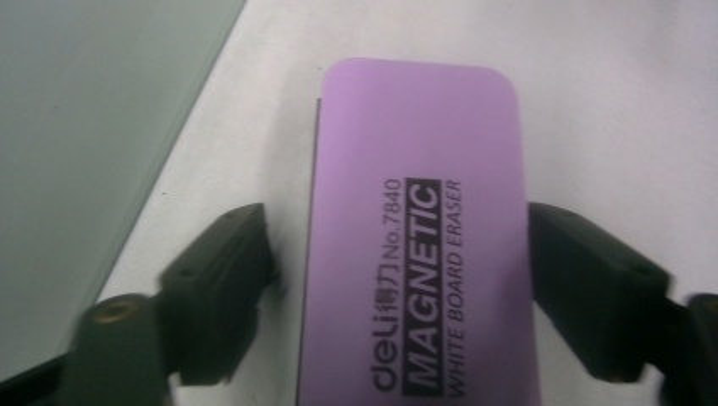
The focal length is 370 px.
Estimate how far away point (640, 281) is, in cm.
6.1
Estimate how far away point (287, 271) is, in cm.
10.7
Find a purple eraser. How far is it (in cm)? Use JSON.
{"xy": [417, 339], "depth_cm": 7.8}
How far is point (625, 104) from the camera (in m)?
0.13
